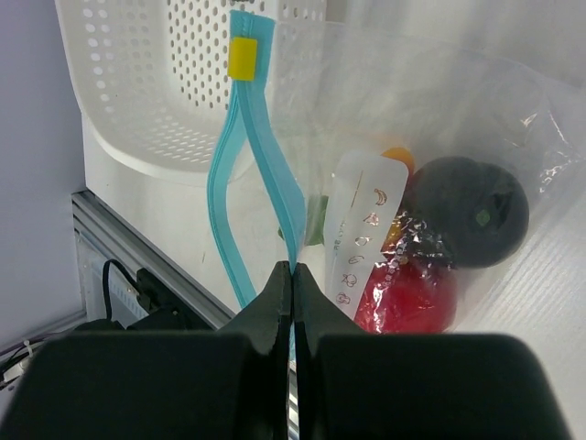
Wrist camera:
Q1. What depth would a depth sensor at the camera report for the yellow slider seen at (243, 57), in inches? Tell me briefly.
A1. Maybe 4.7 in.

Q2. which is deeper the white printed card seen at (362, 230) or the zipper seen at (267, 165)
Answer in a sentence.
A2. My answer is the white printed card.

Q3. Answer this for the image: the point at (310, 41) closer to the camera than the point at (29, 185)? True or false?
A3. true

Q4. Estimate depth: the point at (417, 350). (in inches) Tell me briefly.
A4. About 1.3 in.

